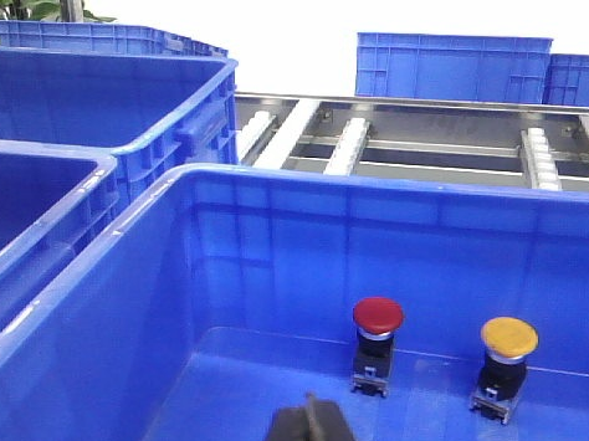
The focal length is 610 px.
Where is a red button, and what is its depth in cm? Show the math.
Position in the image: (378, 317)
Endpoints: (353, 315), (404, 315)
Size in pixels = 404 - 353 = 51 px
Actual size ≈ 3.7 cm
Depth = focal length * actual size / size in pixels = 610 * 3.7 / 51 = 44.3 cm
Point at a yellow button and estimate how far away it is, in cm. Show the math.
Position in the image: (510, 337)
Endpoints: (481, 338), (538, 338)
Size in pixels = 538 - 481 = 57 px
Actual size ≈ 3.8 cm
Depth = focal length * actual size / size in pixels = 610 * 3.8 / 57 = 40.7 cm
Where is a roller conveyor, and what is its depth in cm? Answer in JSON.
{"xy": [449, 137], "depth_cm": 114.0}
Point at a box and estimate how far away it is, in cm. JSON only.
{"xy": [275, 249], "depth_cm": 49.3}
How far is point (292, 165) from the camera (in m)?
1.06
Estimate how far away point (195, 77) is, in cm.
75.3
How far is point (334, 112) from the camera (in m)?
1.17
